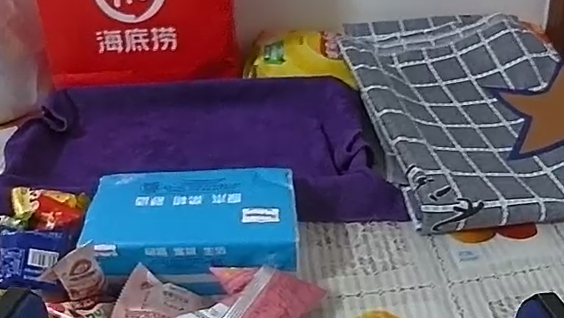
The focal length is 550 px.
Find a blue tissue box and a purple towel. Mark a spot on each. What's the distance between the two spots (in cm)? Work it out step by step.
Blue tissue box: pixel (184, 224), depth ≈ 37.4 cm
Purple towel: pixel (308, 127), depth ≈ 57.5 cm
Gap across the image ≈ 11.8 cm
Depth gap = 57.5 - 37.4 = 20.1 cm
Straight-line distance = sqrt(gap across the image^2 + depth gap^2) = sqrt(11.8^2 + 20.1^2) = 23.3 cm
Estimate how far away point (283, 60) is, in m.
0.65
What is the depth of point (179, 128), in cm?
59.1
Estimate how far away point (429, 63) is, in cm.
63.6
